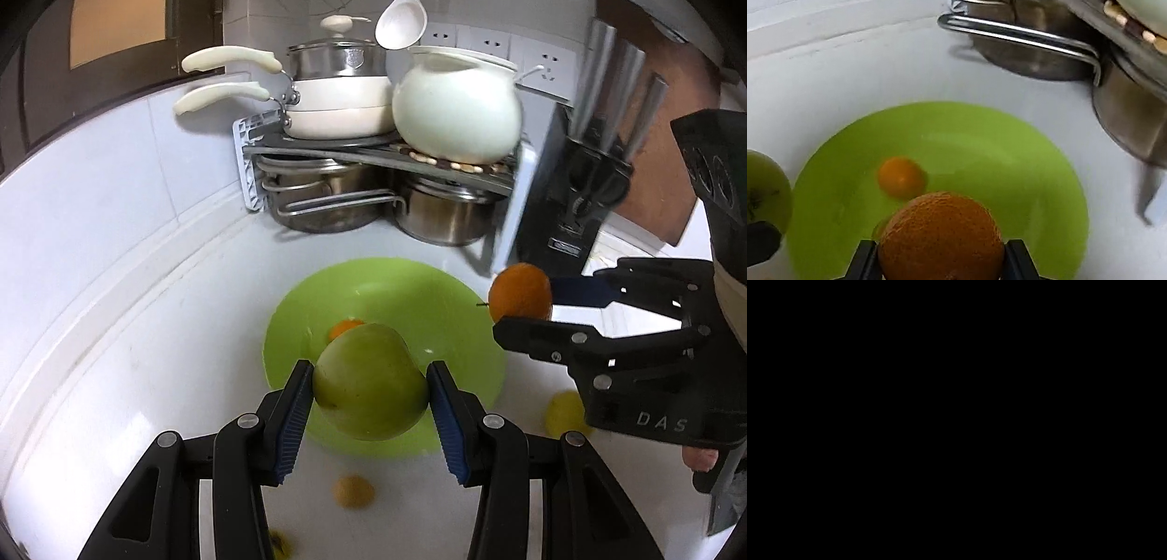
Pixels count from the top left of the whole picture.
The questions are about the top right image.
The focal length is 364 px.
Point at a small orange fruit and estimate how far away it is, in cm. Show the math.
Position in the image: (900, 177)
Endpoints: (879, 188), (922, 169)
Span in the image = sqrt((922 - 879)^2 + (188 - 169)^2) = 47 px
Real span ≈ 3.4 cm
Distance = focal length * real span / span in the image = 364 * 3.4 / 47 = 26.3 cm
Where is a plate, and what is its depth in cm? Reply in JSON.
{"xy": [994, 146], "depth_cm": 30.9}
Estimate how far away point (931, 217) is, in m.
0.108
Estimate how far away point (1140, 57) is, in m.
0.213
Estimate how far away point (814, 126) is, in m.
0.346
